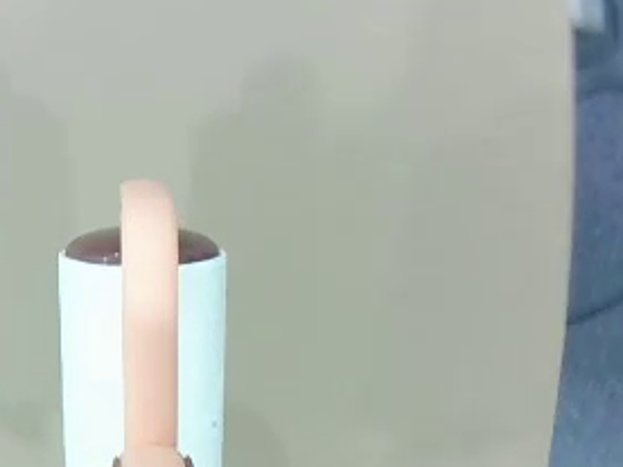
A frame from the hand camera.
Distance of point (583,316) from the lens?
131.4 centimetres.
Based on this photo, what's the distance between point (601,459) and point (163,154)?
121.0 centimetres.
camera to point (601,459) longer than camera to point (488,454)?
Yes.
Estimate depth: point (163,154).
32.5 centimetres.
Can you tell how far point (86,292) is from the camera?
17.5 centimetres.
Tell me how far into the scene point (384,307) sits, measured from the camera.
33.5 centimetres.
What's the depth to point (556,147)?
34.8 centimetres.
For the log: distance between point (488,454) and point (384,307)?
8.0 centimetres.
